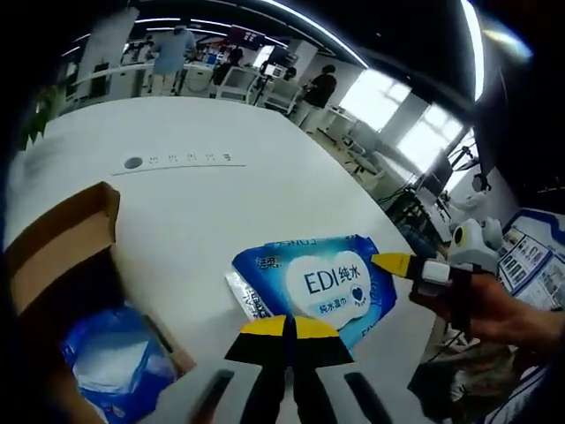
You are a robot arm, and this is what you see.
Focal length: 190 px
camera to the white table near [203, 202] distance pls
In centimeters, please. About 27.4 centimeters.
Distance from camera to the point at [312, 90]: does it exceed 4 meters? No
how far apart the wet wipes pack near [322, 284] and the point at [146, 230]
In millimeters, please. roughly 231 millimeters
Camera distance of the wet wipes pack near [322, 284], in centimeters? Close to 15.2 centimeters.
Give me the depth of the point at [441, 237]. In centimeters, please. The point at [441, 237] sits about 53.6 centimeters away.
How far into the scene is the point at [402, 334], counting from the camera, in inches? Roughly 10.9 inches from the viewpoint.
